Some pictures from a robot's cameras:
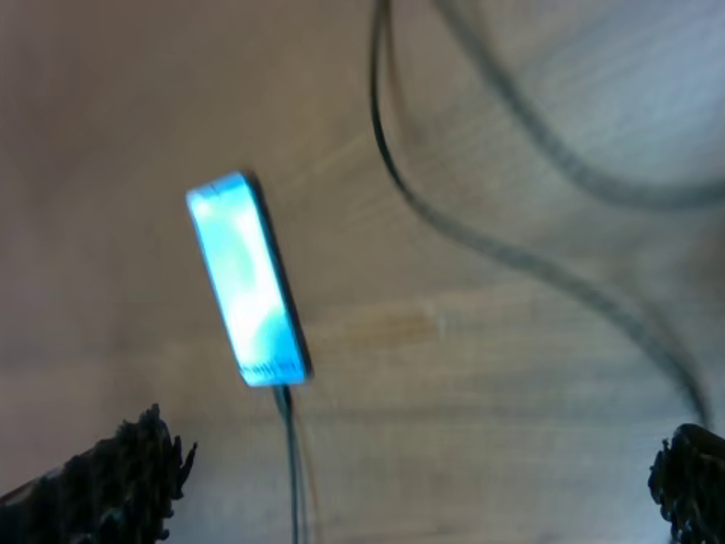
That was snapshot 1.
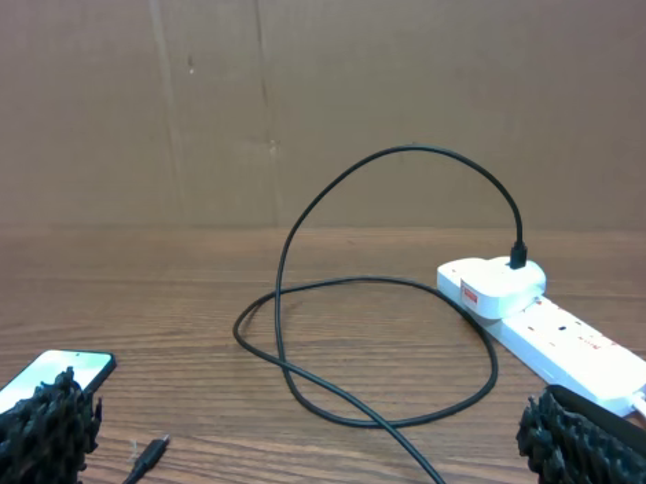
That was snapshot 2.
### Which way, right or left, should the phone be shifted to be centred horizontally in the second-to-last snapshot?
right

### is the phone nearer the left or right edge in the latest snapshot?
left

